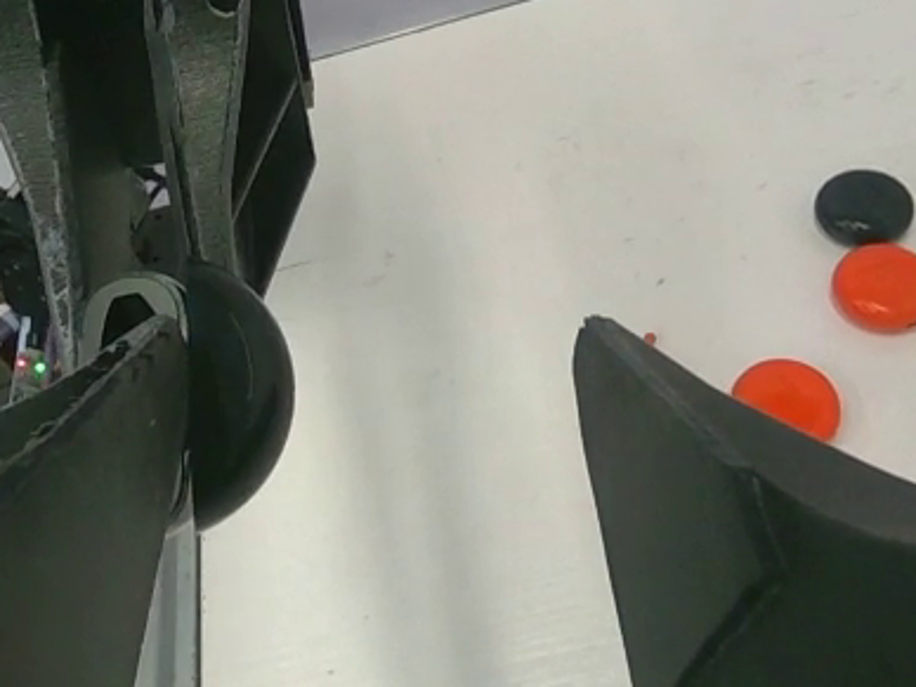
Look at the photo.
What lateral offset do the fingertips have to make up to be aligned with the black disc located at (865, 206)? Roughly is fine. Right by 26cm
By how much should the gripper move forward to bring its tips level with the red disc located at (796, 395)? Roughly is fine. 13cm
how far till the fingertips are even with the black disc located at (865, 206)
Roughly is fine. 24cm
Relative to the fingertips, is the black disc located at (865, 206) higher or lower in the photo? Higher
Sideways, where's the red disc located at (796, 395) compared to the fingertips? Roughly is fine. Right by 19cm
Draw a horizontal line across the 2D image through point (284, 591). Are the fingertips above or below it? Above
